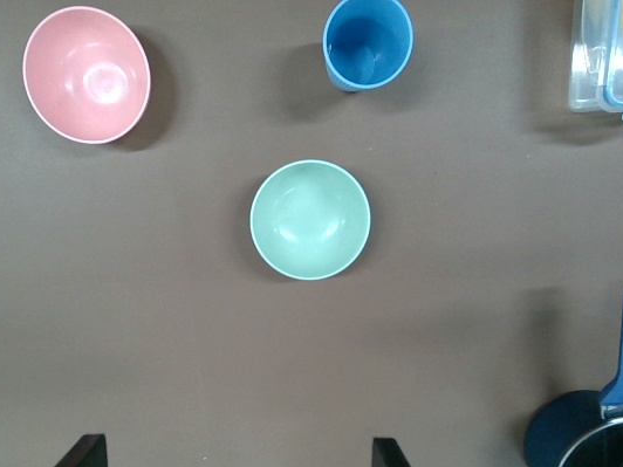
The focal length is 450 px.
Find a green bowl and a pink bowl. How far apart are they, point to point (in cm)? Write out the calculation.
Green bowl: at (310, 207), depth ≈ 55.6 cm
Pink bowl: at (87, 73), depth ≈ 52.0 cm
Gap in the image plane ≈ 30.2 cm
Depth gap = 55.6 - 52.0 = 3.6 cm
Total distance = √(gap in the image plane² + depth gap²) = √(30.2² + 3.6²) = 30.4 cm
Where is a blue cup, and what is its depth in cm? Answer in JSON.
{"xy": [368, 35], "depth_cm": 49.0}
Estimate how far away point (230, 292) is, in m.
0.590
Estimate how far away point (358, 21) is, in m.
0.468
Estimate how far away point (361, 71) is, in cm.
52.0
